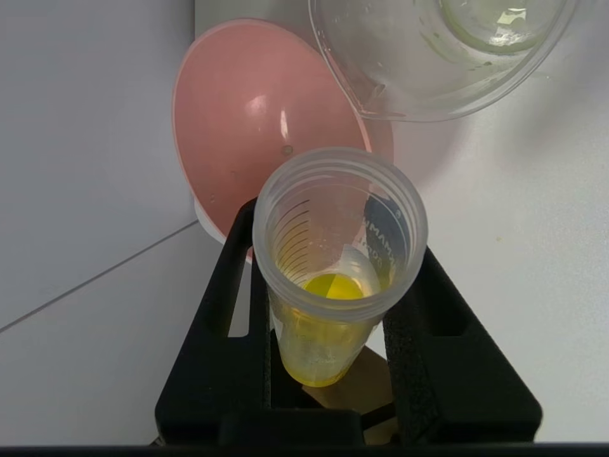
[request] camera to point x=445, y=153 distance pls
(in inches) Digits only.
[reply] 10.0
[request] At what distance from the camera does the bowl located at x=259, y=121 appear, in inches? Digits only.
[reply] 11.6
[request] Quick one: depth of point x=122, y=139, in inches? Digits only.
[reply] 12.4
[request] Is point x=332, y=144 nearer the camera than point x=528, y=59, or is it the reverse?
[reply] point x=528, y=59
